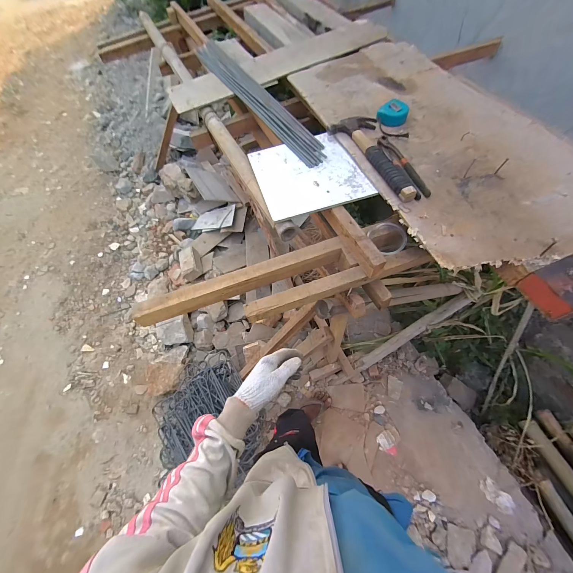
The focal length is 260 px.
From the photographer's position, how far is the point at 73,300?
176.2cm

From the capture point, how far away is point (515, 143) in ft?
2.18

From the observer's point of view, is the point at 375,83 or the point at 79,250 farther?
the point at 79,250

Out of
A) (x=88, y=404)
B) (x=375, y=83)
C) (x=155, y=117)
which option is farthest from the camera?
(x=155, y=117)

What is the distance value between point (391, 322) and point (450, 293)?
440mm

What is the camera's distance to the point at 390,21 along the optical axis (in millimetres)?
1445

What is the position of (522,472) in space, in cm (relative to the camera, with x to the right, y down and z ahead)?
(104.4, 82.4, 115.2)

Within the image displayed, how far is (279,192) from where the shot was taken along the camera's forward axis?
0.68 metres

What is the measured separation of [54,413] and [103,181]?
1864 millimetres

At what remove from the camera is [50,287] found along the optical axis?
1826mm

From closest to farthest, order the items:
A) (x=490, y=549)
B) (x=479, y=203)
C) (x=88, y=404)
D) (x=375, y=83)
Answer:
(x=479, y=203), (x=375, y=83), (x=490, y=549), (x=88, y=404)

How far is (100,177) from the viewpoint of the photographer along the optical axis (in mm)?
2283

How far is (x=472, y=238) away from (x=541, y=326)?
1.31 meters

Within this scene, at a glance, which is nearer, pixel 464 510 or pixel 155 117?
pixel 464 510

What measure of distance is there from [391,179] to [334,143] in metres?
0.23

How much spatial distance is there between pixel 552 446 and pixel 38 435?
8.352 feet

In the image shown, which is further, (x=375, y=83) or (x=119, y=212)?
(x=119, y=212)

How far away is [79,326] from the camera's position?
165.4 centimetres

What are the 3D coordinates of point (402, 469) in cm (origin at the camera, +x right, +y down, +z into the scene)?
(53.0, 83.5, 118.7)

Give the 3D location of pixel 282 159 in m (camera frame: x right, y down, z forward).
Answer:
(-0.012, -0.363, 0.740)

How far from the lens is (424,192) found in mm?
613

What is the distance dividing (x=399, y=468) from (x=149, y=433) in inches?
48.05

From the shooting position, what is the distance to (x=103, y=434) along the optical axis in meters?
1.32
